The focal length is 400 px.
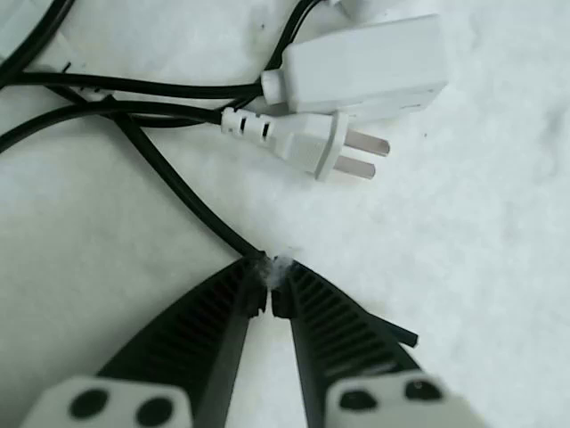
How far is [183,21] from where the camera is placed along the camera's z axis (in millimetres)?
144

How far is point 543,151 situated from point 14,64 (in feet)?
0.619

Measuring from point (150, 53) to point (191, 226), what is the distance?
0.207 feet

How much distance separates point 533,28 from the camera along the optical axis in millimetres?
155

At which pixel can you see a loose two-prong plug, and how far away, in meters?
(307,144), 0.129 meters

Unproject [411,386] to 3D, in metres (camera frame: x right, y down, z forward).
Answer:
(0.022, 0.033, 0.077)

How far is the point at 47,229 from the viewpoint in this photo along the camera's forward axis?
5.25 inches

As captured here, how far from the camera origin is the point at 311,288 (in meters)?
0.115

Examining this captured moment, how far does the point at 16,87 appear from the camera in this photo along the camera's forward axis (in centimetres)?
13.8

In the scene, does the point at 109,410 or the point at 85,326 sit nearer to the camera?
the point at 109,410

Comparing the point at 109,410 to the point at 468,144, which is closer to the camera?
the point at 109,410

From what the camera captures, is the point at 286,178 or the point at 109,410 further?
the point at 286,178

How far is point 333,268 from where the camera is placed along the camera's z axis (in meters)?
0.140

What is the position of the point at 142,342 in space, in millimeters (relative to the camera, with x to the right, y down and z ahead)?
(-34, 29, 92)

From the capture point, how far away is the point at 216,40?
144 millimetres

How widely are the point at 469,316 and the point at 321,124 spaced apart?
0.084 meters

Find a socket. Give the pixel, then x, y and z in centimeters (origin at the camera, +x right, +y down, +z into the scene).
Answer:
(365,62), at (2.3, -4.7, 12.6)

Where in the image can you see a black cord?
[191,209]

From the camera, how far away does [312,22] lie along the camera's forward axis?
14.8 cm

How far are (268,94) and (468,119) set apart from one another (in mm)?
75
